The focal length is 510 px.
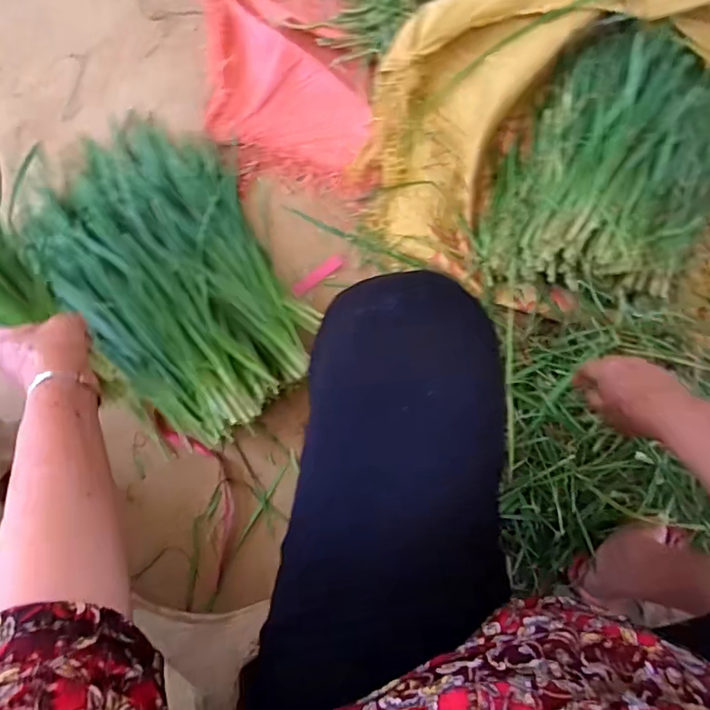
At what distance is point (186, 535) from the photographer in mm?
750

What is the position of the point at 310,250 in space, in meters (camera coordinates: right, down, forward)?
(-0.074, -0.170, 0.805)

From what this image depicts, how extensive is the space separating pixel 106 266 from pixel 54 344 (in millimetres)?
327

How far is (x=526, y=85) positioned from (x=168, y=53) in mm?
586

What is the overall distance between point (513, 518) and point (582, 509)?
4.30 inches

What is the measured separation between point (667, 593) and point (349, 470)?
458 mm

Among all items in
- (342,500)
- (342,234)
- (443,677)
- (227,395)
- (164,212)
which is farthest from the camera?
(342,234)

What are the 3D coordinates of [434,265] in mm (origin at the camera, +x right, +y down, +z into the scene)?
(121, -141, 785)

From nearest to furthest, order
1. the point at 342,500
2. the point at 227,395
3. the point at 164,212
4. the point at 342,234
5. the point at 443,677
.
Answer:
the point at 443,677 → the point at 342,500 → the point at 227,395 → the point at 164,212 → the point at 342,234

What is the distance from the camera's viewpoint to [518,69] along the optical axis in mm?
765

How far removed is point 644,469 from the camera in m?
0.705

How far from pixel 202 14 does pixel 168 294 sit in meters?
0.503

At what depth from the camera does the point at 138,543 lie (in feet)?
2.360

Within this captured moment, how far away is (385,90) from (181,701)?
0.848 m

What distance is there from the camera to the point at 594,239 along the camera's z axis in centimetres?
68.3

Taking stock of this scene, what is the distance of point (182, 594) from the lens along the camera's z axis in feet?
2.390

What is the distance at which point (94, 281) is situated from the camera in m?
0.709

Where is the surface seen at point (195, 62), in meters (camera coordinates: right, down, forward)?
(-0.263, -0.484, 0.814)

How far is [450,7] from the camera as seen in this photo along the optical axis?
753 mm

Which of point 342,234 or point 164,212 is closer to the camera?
point 164,212

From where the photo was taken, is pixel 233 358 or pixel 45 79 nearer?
pixel 233 358

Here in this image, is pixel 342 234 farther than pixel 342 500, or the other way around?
pixel 342 234

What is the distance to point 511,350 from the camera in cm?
75.2
